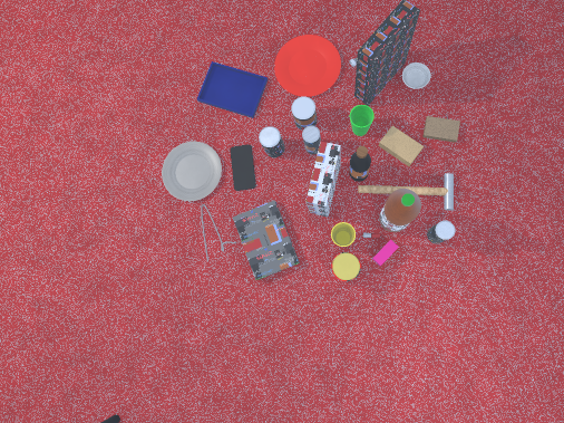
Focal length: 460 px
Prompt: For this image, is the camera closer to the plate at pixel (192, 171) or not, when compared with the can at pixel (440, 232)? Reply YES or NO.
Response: NO.

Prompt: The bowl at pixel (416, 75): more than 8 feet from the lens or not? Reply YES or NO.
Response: NO.

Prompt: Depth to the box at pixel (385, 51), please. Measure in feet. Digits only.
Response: 3.9

